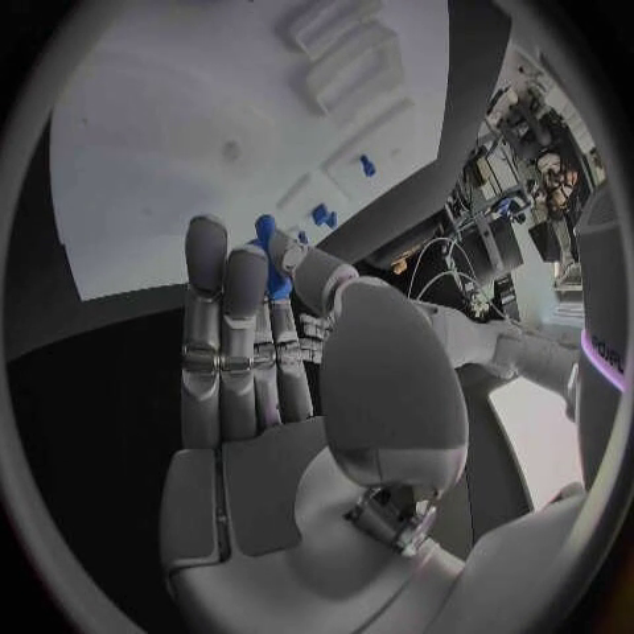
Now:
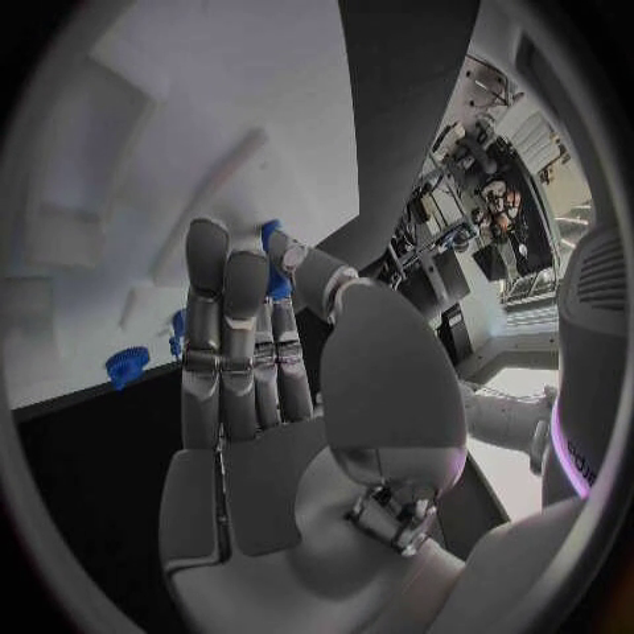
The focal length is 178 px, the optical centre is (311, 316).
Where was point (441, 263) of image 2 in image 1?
[496, 229]
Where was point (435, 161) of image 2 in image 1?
[489, 125]
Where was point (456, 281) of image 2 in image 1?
[510, 250]
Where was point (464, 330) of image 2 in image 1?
[515, 310]
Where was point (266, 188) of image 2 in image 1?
[401, 129]
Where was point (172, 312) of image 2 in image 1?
[314, 205]
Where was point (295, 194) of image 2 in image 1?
[410, 137]
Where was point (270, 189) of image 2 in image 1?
[402, 130]
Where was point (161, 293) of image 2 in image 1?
[319, 184]
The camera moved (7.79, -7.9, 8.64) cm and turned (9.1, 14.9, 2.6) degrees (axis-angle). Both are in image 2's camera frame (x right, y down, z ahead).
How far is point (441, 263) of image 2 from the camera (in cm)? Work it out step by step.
Same point in image 1: (496, 229)
Lens distortion: too large to triangulate
Depth ≈ 105.2 cm
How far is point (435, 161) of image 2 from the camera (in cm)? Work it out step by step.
Same point in image 1: (489, 125)
Lens distortion: too large to triangulate
Depth ≈ 85.2 cm
